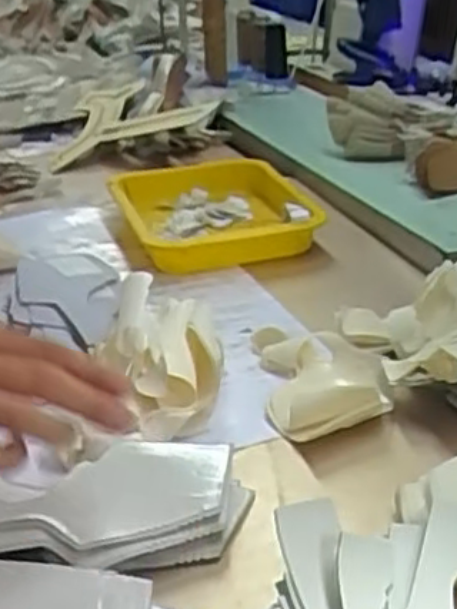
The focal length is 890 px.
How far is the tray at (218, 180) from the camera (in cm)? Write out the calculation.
Edge pixels: (127, 228), (316, 202)
True size ~ 21.3 cm
Size in the image = sqrt((316 - 127)**2 + (228 - 202)**2) = 191 px
Depth = focal length * true size / size in the image = 890 * 21.3 / 191 = 99.3 cm
